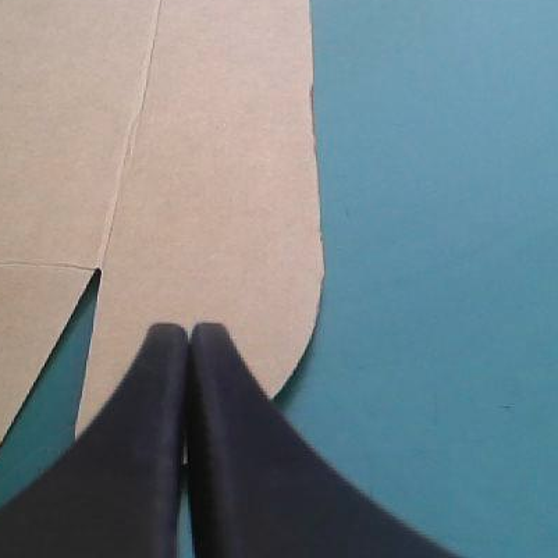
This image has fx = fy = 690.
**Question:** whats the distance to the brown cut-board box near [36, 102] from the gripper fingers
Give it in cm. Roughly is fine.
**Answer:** roughly 28 centimetres

